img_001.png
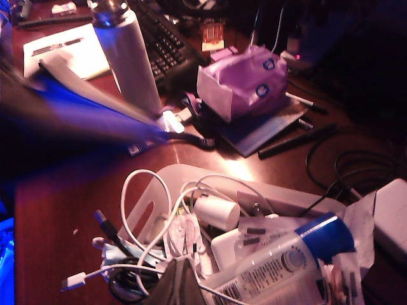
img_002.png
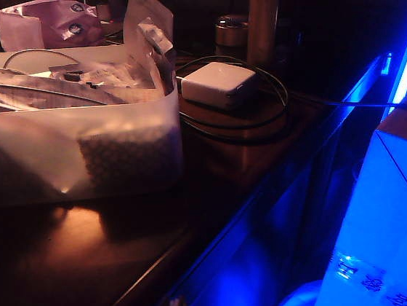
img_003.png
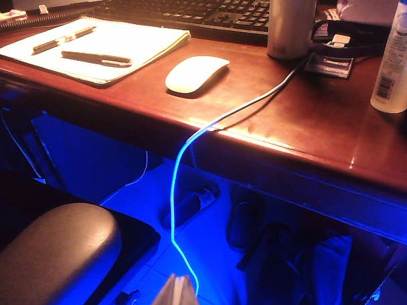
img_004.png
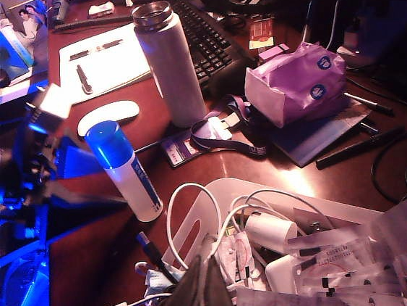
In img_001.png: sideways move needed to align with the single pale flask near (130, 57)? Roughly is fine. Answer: 12 cm left
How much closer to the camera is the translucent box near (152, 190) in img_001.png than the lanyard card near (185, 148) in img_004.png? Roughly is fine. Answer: 19 cm
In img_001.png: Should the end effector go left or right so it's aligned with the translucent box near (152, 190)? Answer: Left
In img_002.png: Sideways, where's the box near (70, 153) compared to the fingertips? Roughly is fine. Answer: 10 cm left
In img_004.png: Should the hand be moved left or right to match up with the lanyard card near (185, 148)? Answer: Left
